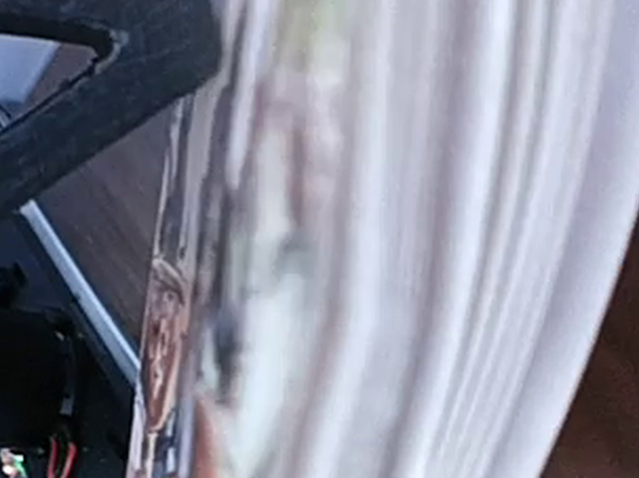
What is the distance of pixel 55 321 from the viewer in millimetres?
297

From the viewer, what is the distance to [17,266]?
33.3 cm

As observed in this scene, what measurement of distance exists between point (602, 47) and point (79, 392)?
0.259 meters

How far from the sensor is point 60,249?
12.89 inches

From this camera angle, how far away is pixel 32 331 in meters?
0.277

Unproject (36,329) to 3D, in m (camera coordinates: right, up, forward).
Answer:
(-0.117, -0.037, 0.280)

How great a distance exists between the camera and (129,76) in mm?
96

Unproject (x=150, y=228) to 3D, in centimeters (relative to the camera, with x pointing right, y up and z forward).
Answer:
(-7.1, 0.5, 29.5)

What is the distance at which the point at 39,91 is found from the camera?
373 millimetres

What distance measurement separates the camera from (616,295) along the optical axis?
0.630 ft

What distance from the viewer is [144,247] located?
0.969 feet

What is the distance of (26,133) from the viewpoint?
0.090m

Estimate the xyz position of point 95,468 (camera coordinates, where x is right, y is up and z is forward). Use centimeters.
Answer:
(-9.0, -9.5, 27.3)
